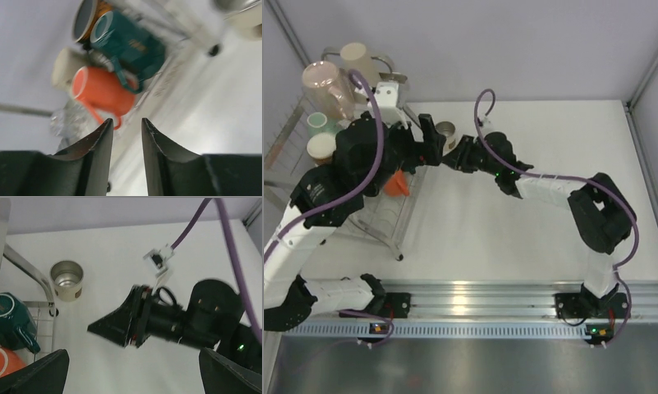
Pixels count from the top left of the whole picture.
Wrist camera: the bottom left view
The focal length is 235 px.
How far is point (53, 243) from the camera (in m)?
0.670
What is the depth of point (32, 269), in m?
0.420
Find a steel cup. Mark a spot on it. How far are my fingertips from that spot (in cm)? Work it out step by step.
Where the fingertips would meet: at (133, 354), depth ≈ 14.9 cm
Steel cup: at (67, 280), depth ≈ 59.9 cm
Ahead = object depth - fingertip depth = 59.9 - 14.9 = 45.0 cm
Right of the fingertips ≈ -16.6 cm
Down from the fingertips ≈ -13.1 cm
Straight-line distance = √(ahead² + right² + down²) = √(45.0² + (-16.6)² + (-13.1)²) = 49.7 cm
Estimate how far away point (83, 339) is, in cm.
57.5
